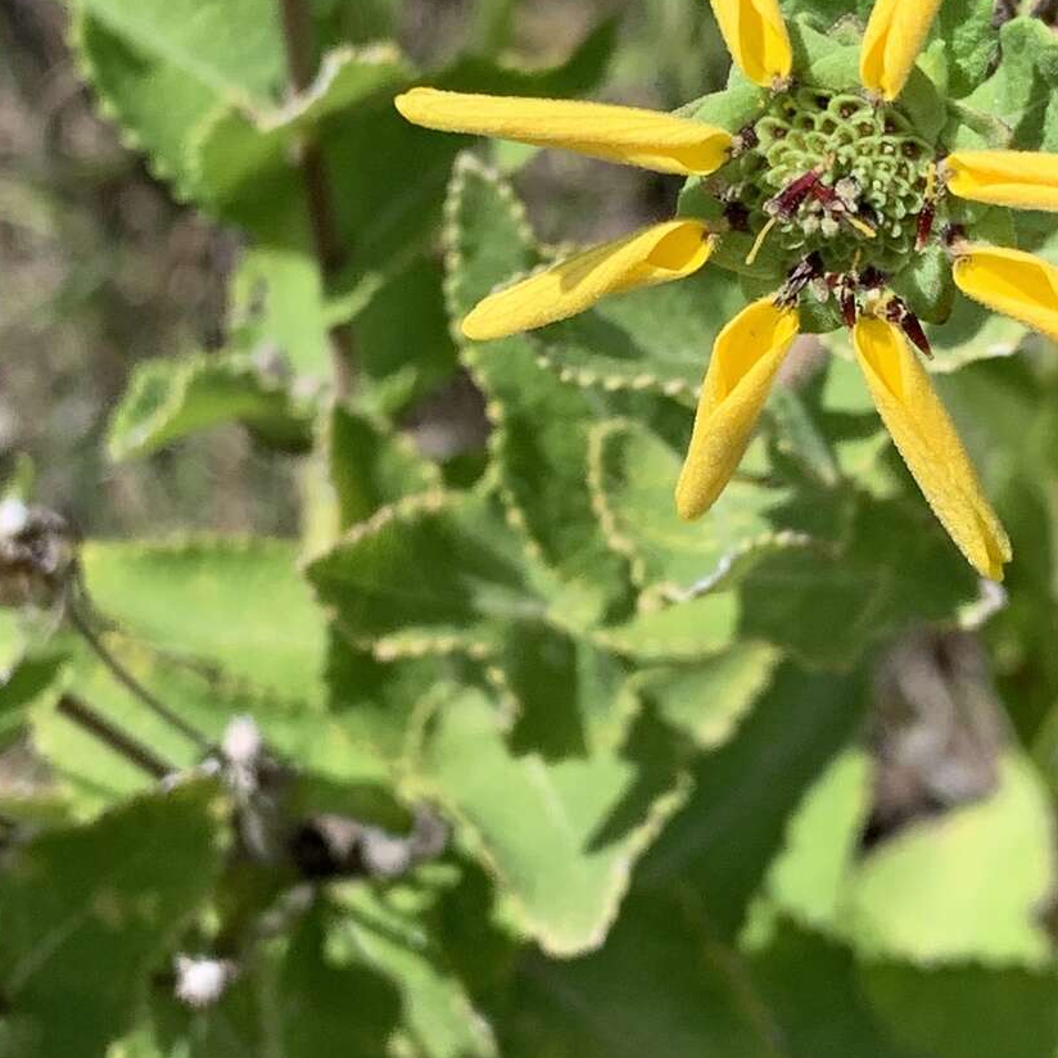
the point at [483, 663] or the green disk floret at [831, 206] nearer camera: the green disk floret at [831, 206]
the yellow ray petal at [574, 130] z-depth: 0.157 m
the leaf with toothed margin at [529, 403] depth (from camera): 0.212 m
